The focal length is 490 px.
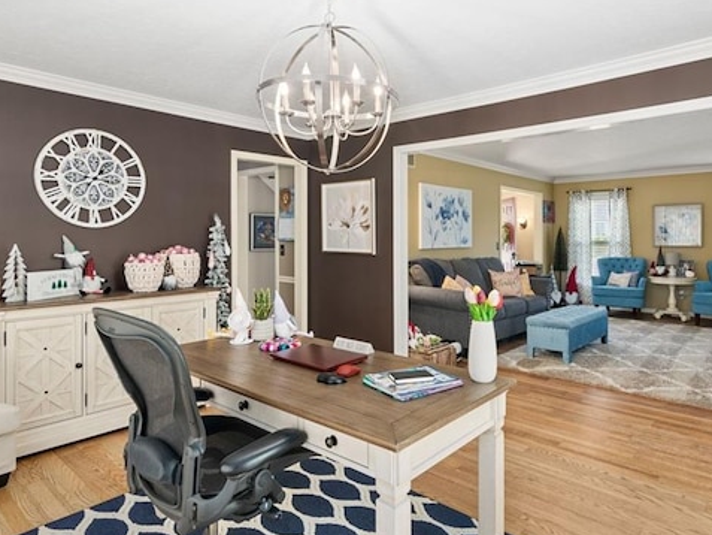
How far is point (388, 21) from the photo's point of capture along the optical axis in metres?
2.42

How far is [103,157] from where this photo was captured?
3.67m

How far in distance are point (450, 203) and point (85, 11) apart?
4866mm

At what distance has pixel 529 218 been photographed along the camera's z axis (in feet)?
29.9

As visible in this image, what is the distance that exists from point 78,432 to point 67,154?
1.86m

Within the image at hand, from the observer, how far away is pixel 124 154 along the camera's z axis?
3.78 metres

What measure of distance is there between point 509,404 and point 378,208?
1965 millimetres

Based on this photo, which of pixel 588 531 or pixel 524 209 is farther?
pixel 524 209

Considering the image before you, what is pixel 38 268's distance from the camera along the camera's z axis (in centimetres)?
343

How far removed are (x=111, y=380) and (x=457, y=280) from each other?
149 inches

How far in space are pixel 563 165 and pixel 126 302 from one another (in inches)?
254

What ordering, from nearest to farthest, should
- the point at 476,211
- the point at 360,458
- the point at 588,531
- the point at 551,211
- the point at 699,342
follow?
the point at 360,458 < the point at 588,531 < the point at 699,342 < the point at 476,211 < the point at 551,211

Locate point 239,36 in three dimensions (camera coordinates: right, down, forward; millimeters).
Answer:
(-624, -1252, 2649)

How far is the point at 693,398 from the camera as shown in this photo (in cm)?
383

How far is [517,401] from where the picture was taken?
390 centimetres

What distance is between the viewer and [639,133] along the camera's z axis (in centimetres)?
508

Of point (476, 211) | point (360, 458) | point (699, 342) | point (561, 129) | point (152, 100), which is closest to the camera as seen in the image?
point (360, 458)

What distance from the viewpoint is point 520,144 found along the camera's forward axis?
5676 millimetres

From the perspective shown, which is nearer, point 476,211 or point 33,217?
point 33,217

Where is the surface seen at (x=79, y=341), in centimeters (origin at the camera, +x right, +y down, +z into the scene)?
(-174, 46, 325)

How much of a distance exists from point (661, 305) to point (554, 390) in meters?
4.94

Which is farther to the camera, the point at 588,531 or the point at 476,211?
the point at 476,211

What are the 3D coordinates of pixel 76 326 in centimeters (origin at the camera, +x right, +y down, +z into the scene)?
(-175, 37, 323)
